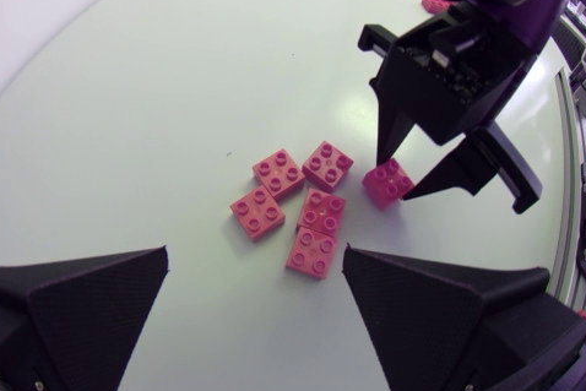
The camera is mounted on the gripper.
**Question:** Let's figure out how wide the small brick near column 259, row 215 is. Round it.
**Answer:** about 3 centimetres

